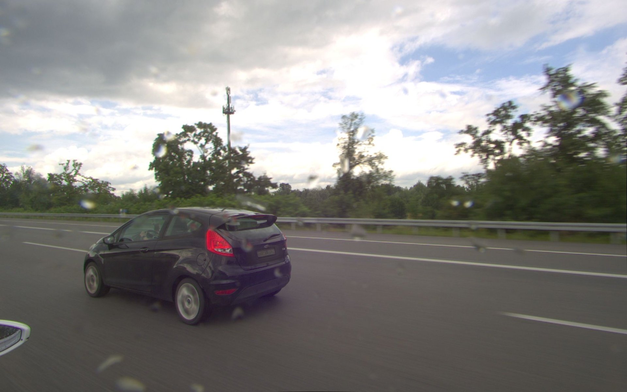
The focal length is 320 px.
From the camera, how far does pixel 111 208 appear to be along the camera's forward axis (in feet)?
130

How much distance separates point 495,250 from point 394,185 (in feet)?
102

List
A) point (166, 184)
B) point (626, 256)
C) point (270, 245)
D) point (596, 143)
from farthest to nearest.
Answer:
point (166, 184) → point (596, 143) → point (626, 256) → point (270, 245)

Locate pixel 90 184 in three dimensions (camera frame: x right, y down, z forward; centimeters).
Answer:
(-3937, -296, 5662)

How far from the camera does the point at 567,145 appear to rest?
19.7m

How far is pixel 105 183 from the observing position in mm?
58608

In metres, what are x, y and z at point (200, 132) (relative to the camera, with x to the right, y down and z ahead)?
(-15.16, -8.95, 43.01)

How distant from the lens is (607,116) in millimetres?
19691

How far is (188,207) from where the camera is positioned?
1186 inches

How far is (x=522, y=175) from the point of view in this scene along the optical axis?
645 inches

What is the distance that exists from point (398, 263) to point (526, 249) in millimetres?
5802

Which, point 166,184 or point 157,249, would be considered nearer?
point 157,249

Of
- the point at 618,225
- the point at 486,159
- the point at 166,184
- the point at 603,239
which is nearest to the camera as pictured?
the point at 618,225

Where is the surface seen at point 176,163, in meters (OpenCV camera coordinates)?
(-15.77, -4.19, 36.70)

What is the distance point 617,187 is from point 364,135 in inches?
1109

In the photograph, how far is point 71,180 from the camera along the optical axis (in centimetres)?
5728

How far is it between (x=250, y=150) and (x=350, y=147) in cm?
1182

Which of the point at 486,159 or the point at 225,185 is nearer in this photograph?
the point at 486,159

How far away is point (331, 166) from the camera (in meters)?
44.0

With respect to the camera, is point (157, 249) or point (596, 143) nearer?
point (157, 249)

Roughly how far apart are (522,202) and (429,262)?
10.7 meters

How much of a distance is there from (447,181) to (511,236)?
54.0 feet

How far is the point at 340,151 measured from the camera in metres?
42.1
